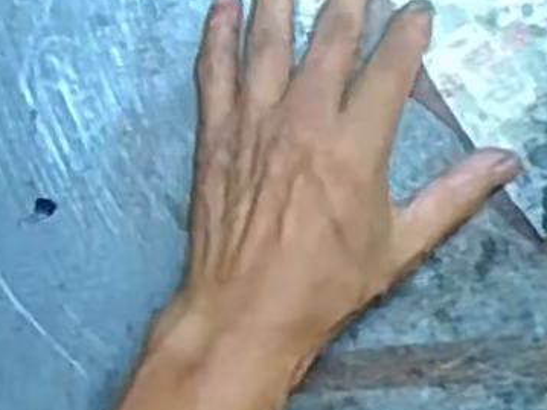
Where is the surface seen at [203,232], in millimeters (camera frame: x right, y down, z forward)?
(-27, 10, 393)

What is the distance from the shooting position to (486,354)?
0.43 m

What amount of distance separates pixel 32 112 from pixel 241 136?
4.32 inches

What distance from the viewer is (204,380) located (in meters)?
0.36

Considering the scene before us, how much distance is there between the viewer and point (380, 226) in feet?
1.27

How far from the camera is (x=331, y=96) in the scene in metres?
0.39

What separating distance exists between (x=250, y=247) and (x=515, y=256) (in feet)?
0.38

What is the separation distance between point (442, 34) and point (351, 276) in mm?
114

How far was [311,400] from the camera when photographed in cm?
44.1

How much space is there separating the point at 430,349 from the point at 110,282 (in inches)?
5.40

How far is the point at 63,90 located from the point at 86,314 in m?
0.10

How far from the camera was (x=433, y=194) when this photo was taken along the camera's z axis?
1.329 ft

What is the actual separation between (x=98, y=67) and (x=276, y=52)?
91mm

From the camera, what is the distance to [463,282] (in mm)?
433

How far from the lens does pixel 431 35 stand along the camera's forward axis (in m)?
0.43

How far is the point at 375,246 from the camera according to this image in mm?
387

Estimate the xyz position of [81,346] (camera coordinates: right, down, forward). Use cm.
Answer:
(-8.3, 6.1, 44.9)

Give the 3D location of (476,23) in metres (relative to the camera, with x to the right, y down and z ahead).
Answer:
(0.083, -0.075, 0.425)
